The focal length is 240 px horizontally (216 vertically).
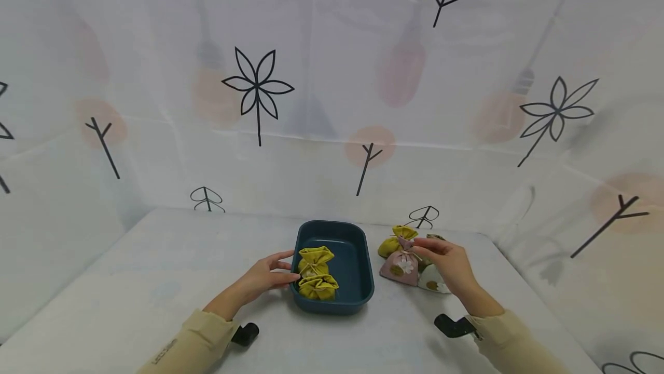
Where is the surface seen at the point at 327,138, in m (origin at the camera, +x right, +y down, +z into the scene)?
(0.009, -0.121, 0.553)

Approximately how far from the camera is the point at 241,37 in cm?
44.2

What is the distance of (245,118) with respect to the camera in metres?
0.533

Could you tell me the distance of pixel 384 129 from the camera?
0.540 meters

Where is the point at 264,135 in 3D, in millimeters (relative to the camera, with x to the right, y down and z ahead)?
(-134, -131, 555)

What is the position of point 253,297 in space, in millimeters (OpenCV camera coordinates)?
(-120, 212, 420)

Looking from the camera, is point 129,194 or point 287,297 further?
point 129,194

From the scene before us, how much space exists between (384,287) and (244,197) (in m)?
0.439

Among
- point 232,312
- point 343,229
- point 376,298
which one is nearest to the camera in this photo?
point 232,312

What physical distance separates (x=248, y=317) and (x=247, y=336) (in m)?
0.056

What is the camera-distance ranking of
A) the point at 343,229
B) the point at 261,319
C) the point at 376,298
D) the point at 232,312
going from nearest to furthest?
the point at 232,312
the point at 261,319
the point at 376,298
the point at 343,229

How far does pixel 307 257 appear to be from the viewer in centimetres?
48.2

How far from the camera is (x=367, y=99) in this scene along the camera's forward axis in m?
0.498

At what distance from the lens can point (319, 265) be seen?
19.85 inches

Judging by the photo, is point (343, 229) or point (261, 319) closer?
point (261, 319)

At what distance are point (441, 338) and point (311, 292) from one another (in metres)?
0.255

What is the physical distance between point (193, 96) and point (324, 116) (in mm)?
282

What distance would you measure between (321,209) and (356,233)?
12.9cm

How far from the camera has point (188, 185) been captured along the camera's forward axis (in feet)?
2.171

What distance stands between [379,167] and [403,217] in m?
0.204

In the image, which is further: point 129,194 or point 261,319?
point 129,194

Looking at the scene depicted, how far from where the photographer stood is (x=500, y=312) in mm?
358

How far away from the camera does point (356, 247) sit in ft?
2.009
